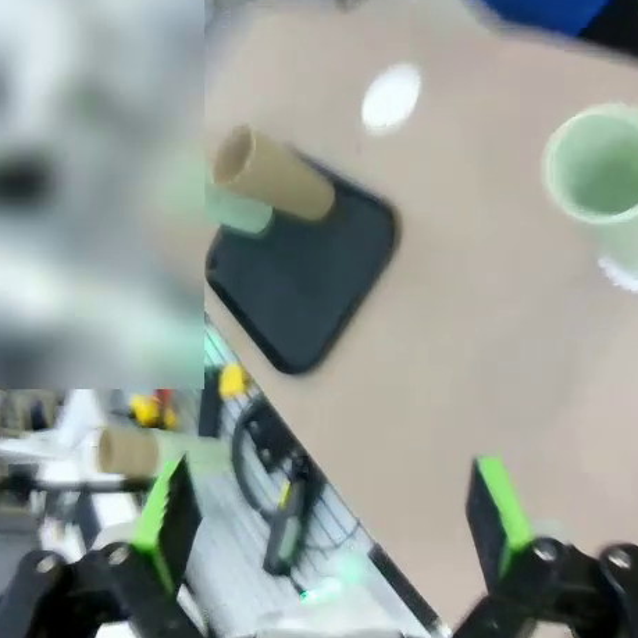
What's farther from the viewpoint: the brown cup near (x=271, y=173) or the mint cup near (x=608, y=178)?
brown cup
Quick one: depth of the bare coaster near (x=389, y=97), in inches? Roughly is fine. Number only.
25
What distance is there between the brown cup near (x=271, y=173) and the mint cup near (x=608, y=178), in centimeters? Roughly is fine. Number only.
37
